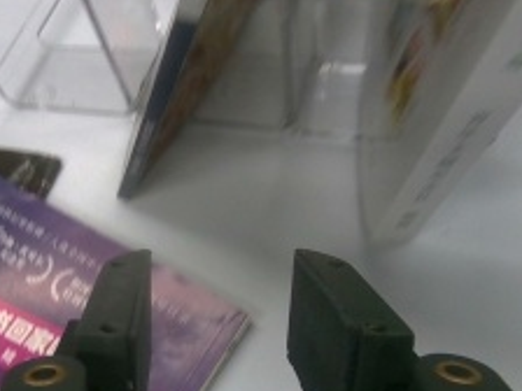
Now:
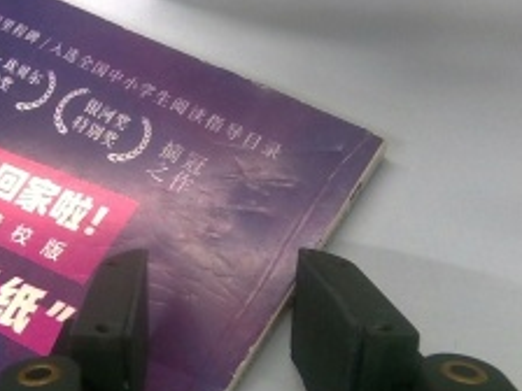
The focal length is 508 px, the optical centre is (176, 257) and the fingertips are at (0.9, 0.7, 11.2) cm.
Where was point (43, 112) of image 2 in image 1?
[44, 284]
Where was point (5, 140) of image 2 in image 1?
[19, 302]
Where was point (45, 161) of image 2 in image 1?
[44, 317]
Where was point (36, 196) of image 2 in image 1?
[37, 341]
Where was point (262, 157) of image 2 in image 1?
[178, 321]
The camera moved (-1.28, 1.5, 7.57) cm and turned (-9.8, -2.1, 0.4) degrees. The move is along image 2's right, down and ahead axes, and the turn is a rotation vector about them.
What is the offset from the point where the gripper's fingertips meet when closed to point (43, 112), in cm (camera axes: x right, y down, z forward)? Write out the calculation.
Same point in image 1: (44, 284)
Lens distortion: small
Corrected for the turn = (44, 284) rotated by (9.8, 2.1, -0.4) degrees = (63, 198)
Parallax in y = 198 - 112 = 86 px
Pixels from centre = 198 - 257 = -59 px
Depth = (focal length * move down - pixels from centre * move ahead) / parallax = (508 * 1.5 - (-59) * 7.57) / 86 = (762 - (-446.63)) / 86 = 1208.63 / 86 = 14.1 cm
Right of the camera = (x - centre x) * depth / focal length = (43 - 176) * 14.1 / 508 = -3.7 cm
Down from the camera = (y - centre y) * depth / focal length = (112 - 257) * 14.1 / 508 = -4.0 cm
Offset = (right, down, depth) - fingertips = (-3.7, -4.0, 14.1) - (0.9, 0.7, 11.2) = (-4.6, -4.7, 2.9) cm
Is that point where the fingertips would close? no
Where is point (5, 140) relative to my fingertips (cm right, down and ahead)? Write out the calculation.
Same point in image 1: (19, 302)
Lens distortion: small
Corrected for the turn = (19, 302) rotated by (9.8, 2.1, -0.4) degrees = (39, 216)
Parallax in y = 216 - 140 = 76 px
Pixels from centre = 216 - 257 = -41 px
Depth = (focal length * move down - pixels from centre * move ahead) / parallax = (508 * 1.5 - (-41) * 7.57) / 76 = (762 - (-310.37)) / 76 = 1072.37 / 76 = 14.1 cm
Right of the camera = (x - centre x) * depth / focal length = (5 - 176) * 14.1 / 508 = -4.7 cm
Down from the camera = (y - centre y) * depth / focal length = (140 - 257) * 14.1 / 508 = -3.2 cm
Offset = (right, down, depth) - fingertips = (-4.7, -3.2, 14.1) - (0.9, 0.7, 11.2) = (-5.6, -3.9, 2.9) cm
Is that point where the fingertips would close? no
